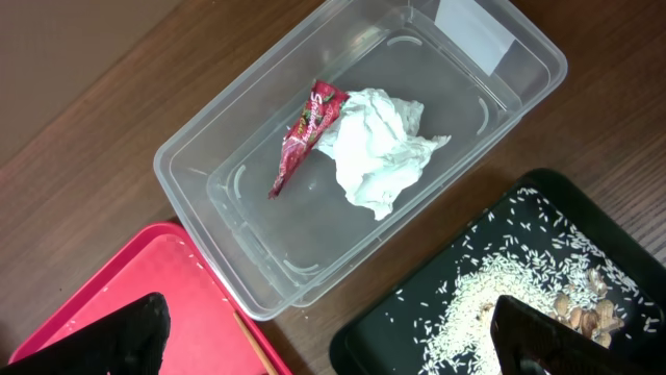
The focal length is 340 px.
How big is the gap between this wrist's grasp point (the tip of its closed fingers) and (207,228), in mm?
234

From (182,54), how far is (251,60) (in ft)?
0.33

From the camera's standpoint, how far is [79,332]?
6.8 cm

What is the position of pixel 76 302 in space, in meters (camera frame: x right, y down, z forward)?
(-0.303, 0.139, 0.400)

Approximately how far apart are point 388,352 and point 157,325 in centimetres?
29.9

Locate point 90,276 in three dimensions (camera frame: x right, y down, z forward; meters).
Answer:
(-0.299, 0.112, 0.417)

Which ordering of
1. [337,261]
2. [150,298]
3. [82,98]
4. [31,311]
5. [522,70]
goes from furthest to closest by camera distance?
1. [82,98]
2. [31,311]
3. [522,70]
4. [337,261]
5. [150,298]

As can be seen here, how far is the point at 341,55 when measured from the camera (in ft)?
1.28

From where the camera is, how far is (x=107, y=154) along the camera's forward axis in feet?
1.46

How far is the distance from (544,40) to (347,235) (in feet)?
0.81

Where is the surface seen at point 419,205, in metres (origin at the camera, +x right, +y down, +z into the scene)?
(0.076, 0.016, 0.286)

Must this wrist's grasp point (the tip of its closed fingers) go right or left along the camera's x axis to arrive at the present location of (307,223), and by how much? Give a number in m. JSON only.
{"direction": "left", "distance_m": 0.025}

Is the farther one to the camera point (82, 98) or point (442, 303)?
point (82, 98)

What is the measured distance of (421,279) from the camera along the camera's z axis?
0.34m

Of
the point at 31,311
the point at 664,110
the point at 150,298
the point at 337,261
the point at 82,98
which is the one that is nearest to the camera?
the point at 150,298

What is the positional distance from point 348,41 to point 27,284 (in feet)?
1.66

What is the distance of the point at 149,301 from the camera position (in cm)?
8.6

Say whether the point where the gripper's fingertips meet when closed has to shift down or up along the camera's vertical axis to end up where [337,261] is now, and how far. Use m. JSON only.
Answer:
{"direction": "down", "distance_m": 0.025}

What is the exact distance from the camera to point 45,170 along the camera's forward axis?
45.9 cm

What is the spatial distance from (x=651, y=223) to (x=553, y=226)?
8.5 cm

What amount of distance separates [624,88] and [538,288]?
22.2 cm

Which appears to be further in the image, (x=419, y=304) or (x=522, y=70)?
(x=419, y=304)

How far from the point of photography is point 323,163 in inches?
14.94

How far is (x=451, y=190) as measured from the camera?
1.161 feet

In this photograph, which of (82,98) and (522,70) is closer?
(522,70)

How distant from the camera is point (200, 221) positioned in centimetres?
30.0

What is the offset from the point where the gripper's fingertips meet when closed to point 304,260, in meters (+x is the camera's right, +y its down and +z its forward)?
(-0.027, 0.046, 0.270)
